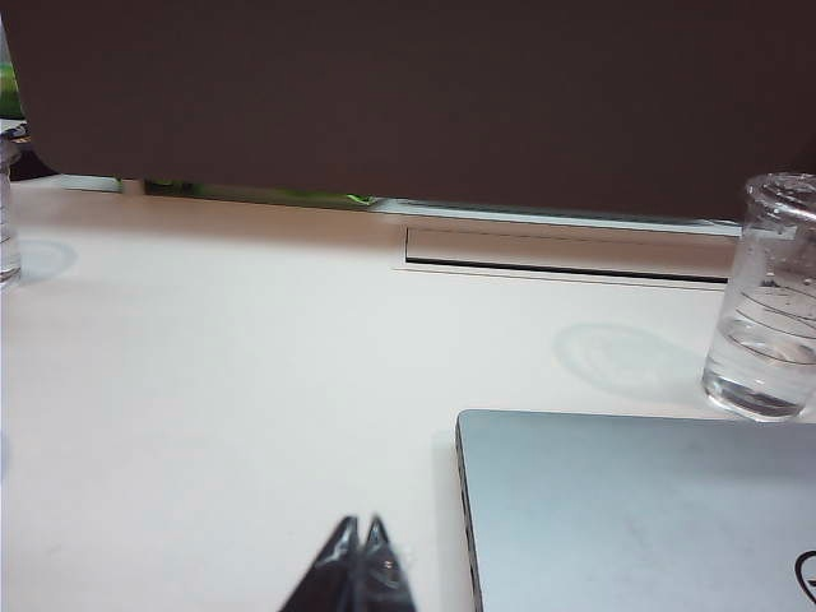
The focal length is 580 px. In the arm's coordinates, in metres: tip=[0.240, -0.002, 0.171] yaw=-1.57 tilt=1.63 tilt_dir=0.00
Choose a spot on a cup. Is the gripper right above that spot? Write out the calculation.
Cup: pixel (769, 298)
Spot straight below the gripper: below the image
Error right in the image ≈ 0.221 m
Error up in the image ≈ 0.247 m
Image right, in the arm's axes = (cos(yaw), sin(yaw)) = (cos(-1.57), sin(-1.57)) = (0.001, -1.000)
Image up, in the arm's axes = (-sin(yaw), cos(yaw)) = (1.000, 0.001)
Move = error right · image right + error up · image up = 0.221 · (0.001, -1.000) + 0.247 · (1.000, 0.001) = (0.247, -0.221) m
Goal = tip + move = (0.240, -0.002) + (0.247, -0.221) = (0.487, -0.223) m
Distance to move = √(0.247² + (-0.221)²) = 0.331 m
Lined up (within 0.02 m)? 0.331 ≥ 0.02, so no
